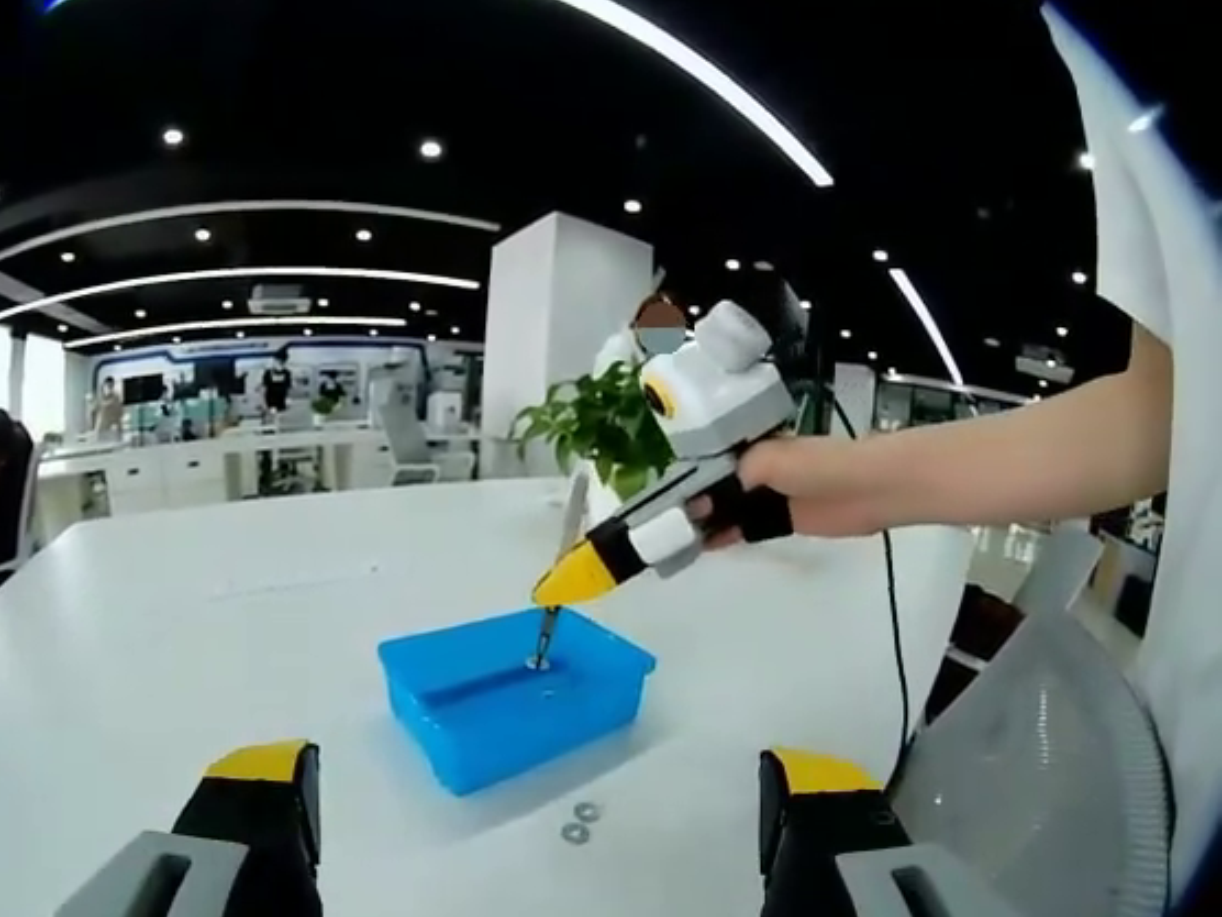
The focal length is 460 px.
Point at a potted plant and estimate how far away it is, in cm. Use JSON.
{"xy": [607, 427], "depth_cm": 76.3}
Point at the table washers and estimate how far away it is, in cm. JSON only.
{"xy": [579, 830], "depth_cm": 22.5}
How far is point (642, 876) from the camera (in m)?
0.19
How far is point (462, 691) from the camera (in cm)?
34.7
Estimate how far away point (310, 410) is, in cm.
428.8
